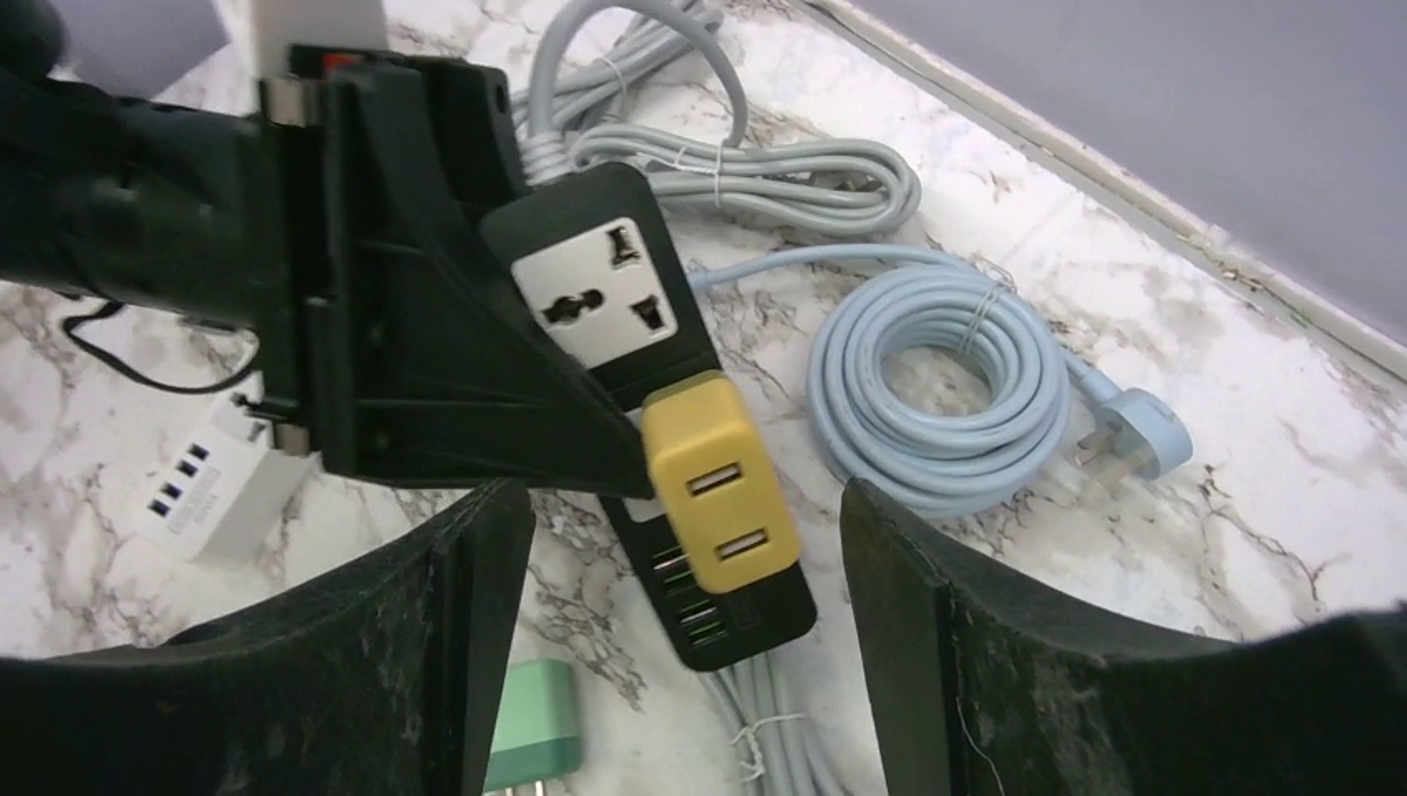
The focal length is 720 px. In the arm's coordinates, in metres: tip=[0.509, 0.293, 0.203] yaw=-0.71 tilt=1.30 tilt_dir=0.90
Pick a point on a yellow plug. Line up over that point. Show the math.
Yellow plug: pixel (705, 455)
Where the gripper would land: (696, 515)
Offset right in the picture: about 0.003 m
Offset up in the picture: about 0.012 m
Picture right, in the arm's axes = (cos(yaw), sin(yaw)) = (cos(-0.71), sin(-0.71)) = (0.758, -0.652)
Picture up, in the arm's axes = (-sin(yaw), cos(yaw)) = (0.652, 0.758)
Move = offset right * picture right + offset up * picture up = 0.003 * (0.758, -0.652) + 0.012 * (0.652, 0.758) = (0.010, 0.007) m
Target = tip + move = (0.509, 0.293) + (0.010, 0.007) = (0.519, 0.300) m
Distance to move = sqrt(0.010^2 + 0.007^2) = 0.012 m
Lined up before the move (within 0.02 m)? 0.012 < 0.02, so yes
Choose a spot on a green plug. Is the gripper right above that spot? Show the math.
Green plug: pixel (535, 755)
Where the gripper would land: (696, 515)
Offset right in the picture: about -0.088 m
Offset up in the picture: about -0.054 m
Picture right, in the arm's axes = (cos(yaw), sin(yaw)) = (cos(-0.71), sin(-0.71)) = (0.758, -0.652)
Picture up, in the arm's axes = (-sin(yaw), cos(yaw)) = (0.652, 0.758)
Move = offset right * picture right + offset up * picture up = -0.088 * (0.758, -0.652) + (-0.054) * (0.652, 0.758) = (-0.102, 0.016) m
Target = tip + move = (0.509, 0.293) + (-0.102, 0.016) = (0.407, 0.309) m
Distance to move = sqrt((-0.102)^2 + 0.016^2) = 0.103 m
Lined up (within 0.02 m)? 0.103 >= 0.02, so no
